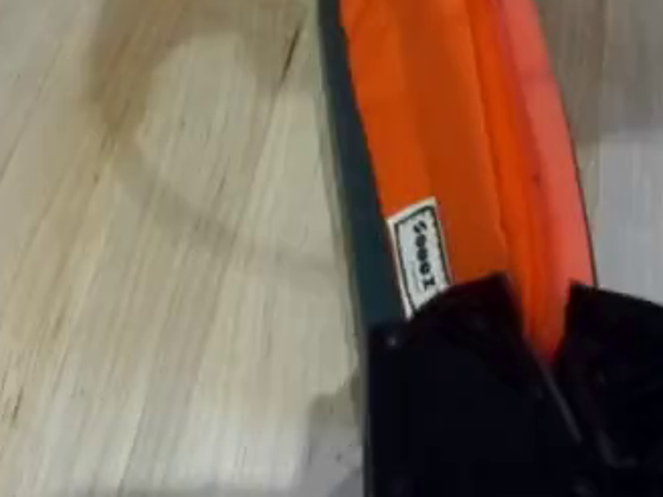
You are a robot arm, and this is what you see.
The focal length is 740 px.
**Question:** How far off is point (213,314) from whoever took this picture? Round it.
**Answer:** 27 centimeters.

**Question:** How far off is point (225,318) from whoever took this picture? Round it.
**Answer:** 26 centimeters.

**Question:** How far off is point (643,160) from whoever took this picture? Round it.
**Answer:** 31 centimeters.

